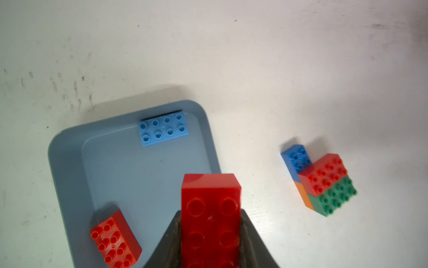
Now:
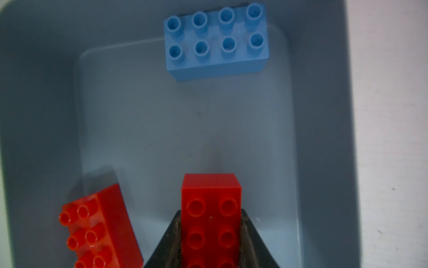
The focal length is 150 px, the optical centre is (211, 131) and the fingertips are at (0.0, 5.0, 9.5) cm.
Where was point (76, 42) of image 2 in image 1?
[81, 138]
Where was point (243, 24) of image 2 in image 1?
[174, 122]
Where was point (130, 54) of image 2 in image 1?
[117, 137]
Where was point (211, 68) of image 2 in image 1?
[164, 141]
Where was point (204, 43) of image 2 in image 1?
[159, 133]
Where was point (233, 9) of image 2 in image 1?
[169, 116]
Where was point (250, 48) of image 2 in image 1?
[179, 132]
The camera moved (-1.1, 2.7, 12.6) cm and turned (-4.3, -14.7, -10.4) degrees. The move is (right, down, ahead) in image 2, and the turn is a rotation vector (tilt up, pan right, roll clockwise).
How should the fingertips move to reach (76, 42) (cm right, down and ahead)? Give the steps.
Match in image 1: (81, 138)
Lens distortion: small, but non-square pixels can throw off triangulation
Depth ≈ 11.3 cm
Right of the camera ≈ -10.2 cm
Down from the camera ≈ -6.3 cm
Offset = (right, down, depth) - fingertips = (-10.2, -6.3, 11.3) - (0.0, 5.0, 9.5) = (-10.2, -11.3, 1.8) cm
Would the fingertips close on that exact spot? no
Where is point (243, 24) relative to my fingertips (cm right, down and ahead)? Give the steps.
Match in image 1: (174, 122)
Lens distortion: small
Corrected for the turn = (174, 122) rotated by (4.3, 14.7, 10.4) degrees = (216, 108)
Parallax in y = 108 - 24 = 84 px
Pixels from centre = 108 - 131 = -23 px
Depth = (focal length · move down - pixels from centre · move ahead) / parallax = (150 · 2.7 - (-23) · 12.6) / 84 = (405 - (-289.8)) / 84 = 694.8 / 84 = 8.3 cm
Right of the camera ≈ 1.7 cm
Down from the camera ≈ -5.6 cm
Offset = (right, down, depth) - fingertips = (1.7, -5.6, 8.3) - (0.0, 5.0, 9.5) = (1.7, -10.6, -1.2) cm
Would the fingertips close on that exact spot? no
